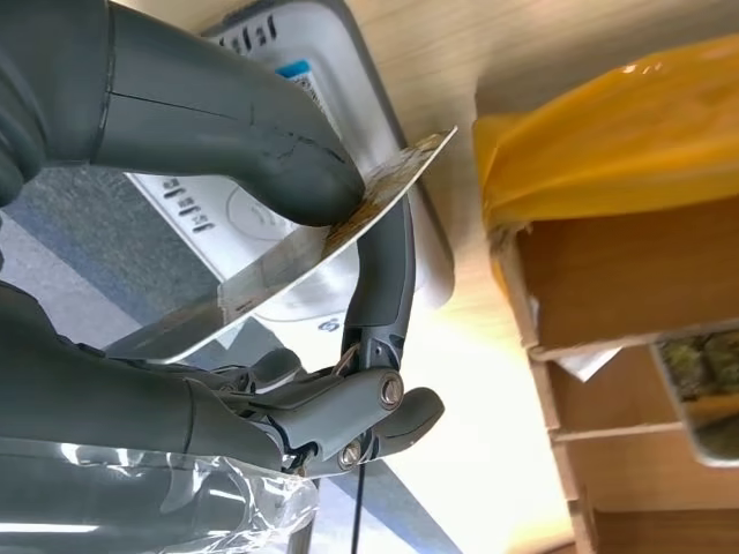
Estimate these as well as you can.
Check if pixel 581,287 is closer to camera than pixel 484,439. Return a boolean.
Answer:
true
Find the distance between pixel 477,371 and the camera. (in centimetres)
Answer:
Around 27.8 cm.
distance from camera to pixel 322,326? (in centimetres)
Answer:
Pixel 322,326 sits about 21.2 cm away.
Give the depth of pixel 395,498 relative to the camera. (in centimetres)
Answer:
It's 258.4 cm away.
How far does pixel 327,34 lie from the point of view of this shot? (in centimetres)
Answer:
Looks like 13.0 cm.
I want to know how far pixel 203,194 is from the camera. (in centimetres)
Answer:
I'd say 16.4 cm.
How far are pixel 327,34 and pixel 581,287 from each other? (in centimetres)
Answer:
They're about 9.4 cm apart.
